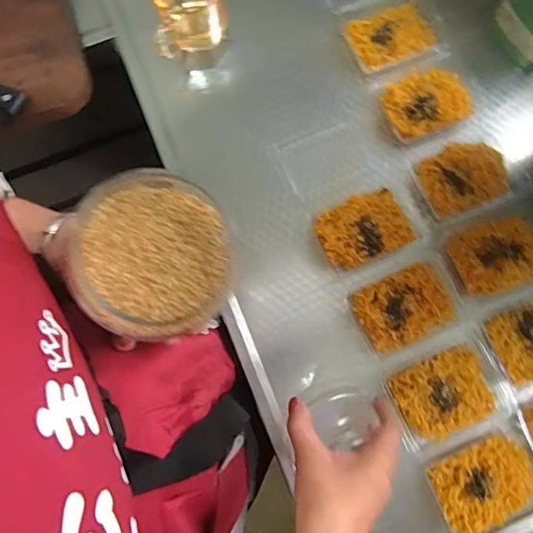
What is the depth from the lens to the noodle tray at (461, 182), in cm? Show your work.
Opposite edges: (418, 192), (503, 159)
Actual span parallel to the image plane ≈ 10.1 cm
Span in pixels = √((503 − 418)² + (192 − 159)²) = 91 px
Focal length ≈ 480 px
Depth = focal length × actual span ÷ span in pixels = 480 × 10.1 ÷ 91 = 53.3 cm
